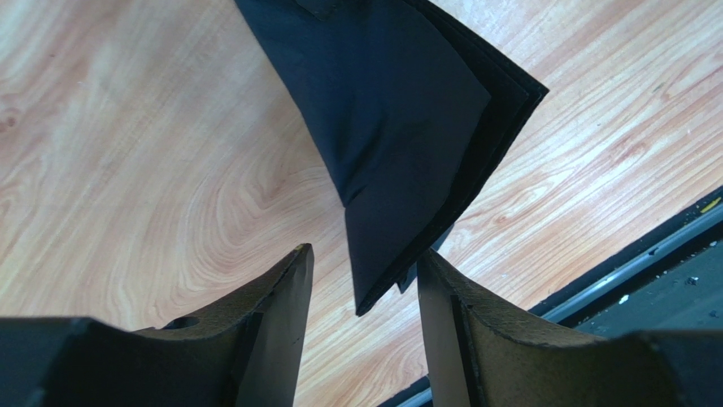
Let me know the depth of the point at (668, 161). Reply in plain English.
From the lens, the point at (668, 161) is about 0.186 meters away.
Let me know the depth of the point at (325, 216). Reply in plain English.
From the lens, the point at (325, 216) is about 0.184 meters away.
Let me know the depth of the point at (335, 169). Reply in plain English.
From the lens, the point at (335, 169) is about 0.159 meters away.
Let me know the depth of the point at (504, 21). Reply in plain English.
From the lens, the point at (504, 21) is about 0.144 meters away.
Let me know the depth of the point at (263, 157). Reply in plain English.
From the lens, the point at (263, 157) is about 0.165 meters away.
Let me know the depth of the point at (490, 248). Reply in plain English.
From the lens, the point at (490, 248) is about 0.205 meters away.
